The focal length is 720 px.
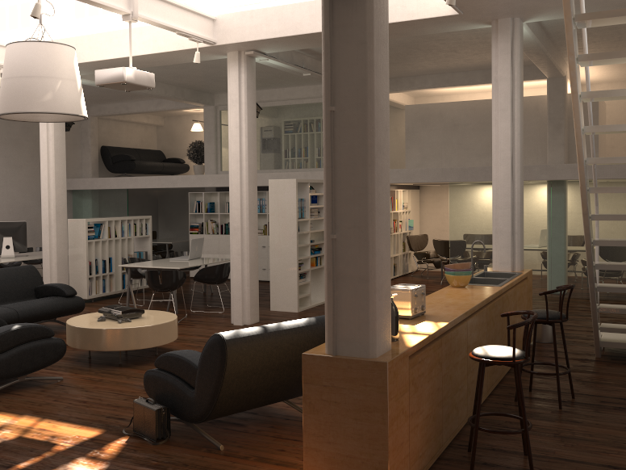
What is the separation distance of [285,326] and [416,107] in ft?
41.9

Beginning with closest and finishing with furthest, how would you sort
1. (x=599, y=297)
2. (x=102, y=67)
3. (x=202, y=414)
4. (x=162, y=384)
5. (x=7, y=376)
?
(x=202, y=414) < (x=162, y=384) < (x=7, y=376) < (x=102, y=67) < (x=599, y=297)

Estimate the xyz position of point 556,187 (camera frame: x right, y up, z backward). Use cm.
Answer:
(547, 107, -1634)

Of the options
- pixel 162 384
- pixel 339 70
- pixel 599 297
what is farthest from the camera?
pixel 599 297

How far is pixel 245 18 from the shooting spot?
11953 mm

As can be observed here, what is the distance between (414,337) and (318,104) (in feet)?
46.1

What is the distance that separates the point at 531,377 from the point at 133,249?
11168 mm

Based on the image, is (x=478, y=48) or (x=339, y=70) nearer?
(x=339, y=70)

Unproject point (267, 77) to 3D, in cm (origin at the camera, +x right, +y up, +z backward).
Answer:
(-114, 394, -1775)

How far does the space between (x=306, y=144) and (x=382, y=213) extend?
47.3ft

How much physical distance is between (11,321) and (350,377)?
7.93 m

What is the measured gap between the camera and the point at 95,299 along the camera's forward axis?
16.6 m

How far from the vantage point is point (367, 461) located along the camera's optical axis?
5311 mm

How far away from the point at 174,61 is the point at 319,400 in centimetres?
987

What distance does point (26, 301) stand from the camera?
1224 cm

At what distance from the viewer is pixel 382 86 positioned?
5377mm

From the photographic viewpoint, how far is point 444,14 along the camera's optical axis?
415 inches

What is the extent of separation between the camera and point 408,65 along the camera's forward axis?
54.0 feet

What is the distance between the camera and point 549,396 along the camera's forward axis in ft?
27.8

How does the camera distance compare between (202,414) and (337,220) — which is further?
(202,414)

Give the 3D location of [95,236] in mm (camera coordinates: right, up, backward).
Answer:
(-5003, -29, -16264)

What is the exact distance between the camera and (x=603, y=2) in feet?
33.1

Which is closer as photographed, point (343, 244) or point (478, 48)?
point (343, 244)
